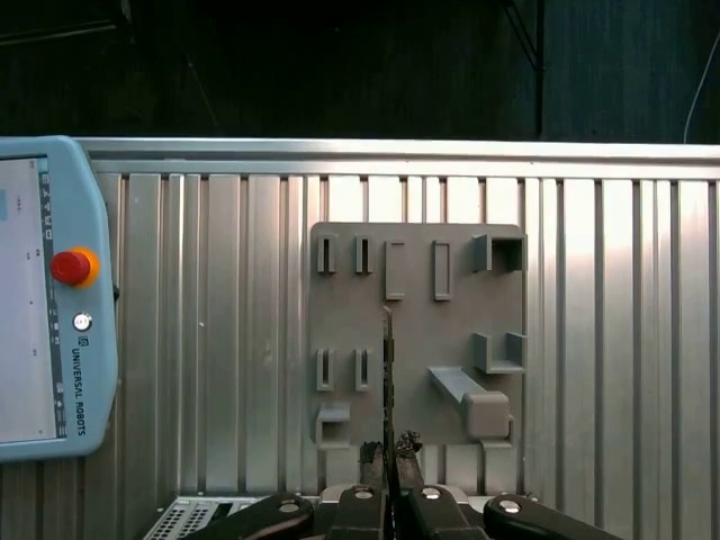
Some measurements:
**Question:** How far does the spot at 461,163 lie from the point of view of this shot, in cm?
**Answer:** 44.7 cm

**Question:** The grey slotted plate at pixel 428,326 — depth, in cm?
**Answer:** 43.5 cm

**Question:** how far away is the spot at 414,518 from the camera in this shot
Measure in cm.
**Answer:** 10.4 cm

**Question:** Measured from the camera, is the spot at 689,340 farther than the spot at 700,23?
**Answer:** no

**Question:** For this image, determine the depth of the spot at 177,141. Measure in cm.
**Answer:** 43.9 cm

